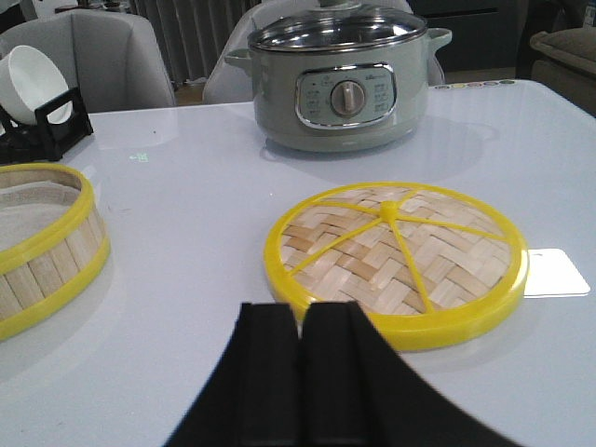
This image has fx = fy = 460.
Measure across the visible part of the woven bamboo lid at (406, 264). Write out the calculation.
Actual size ~ 21.3 cm
Edge pixels: (276, 223), (518, 299)
Apparent size = sqrt((518 - 276)**2 + (299 - 223)**2) = 254 px
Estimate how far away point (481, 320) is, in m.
0.316
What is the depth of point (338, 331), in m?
0.100
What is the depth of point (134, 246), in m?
0.464
